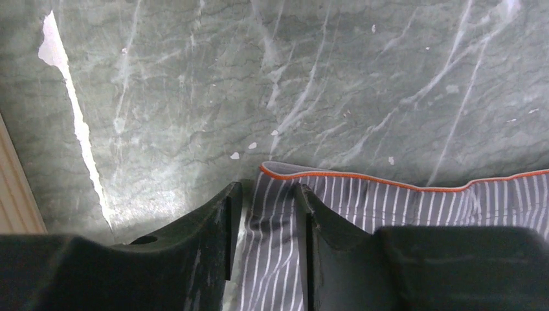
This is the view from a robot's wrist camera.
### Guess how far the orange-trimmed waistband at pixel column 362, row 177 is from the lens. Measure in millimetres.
approximately 166 mm

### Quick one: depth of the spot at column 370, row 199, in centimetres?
approximately 16.6 cm

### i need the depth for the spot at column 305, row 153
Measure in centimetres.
approximately 15.7 cm

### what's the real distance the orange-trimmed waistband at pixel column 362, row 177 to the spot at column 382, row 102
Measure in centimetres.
approximately 4.5 cm

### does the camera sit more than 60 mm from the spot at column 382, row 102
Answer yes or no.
yes

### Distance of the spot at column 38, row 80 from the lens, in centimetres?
approximately 12.1 cm

